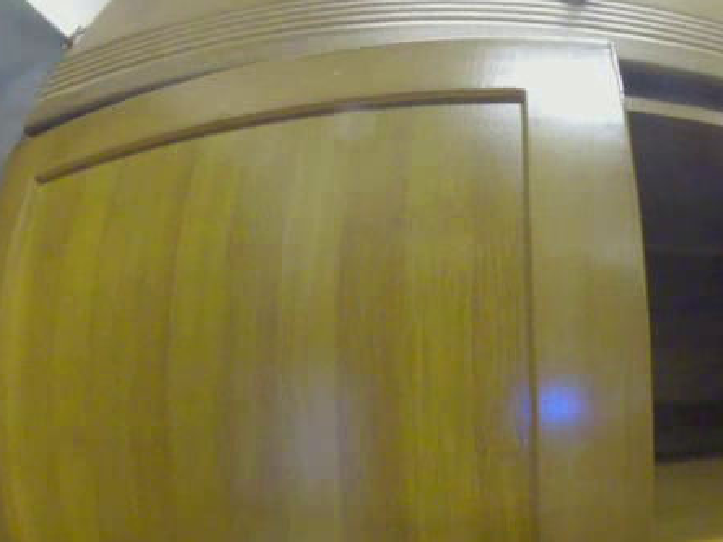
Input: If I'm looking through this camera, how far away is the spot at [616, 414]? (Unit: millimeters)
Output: 138 millimeters.
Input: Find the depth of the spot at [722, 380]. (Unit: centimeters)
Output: I'd estimate 45.7 centimeters.
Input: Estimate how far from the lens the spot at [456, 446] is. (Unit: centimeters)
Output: 14.9 centimeters or so.
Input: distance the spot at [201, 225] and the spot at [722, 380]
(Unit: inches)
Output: Somewhere around 21.4 inches.
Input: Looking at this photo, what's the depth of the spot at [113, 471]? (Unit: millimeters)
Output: About 167 millimeters from the camera.
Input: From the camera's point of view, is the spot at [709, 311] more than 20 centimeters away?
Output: Yes
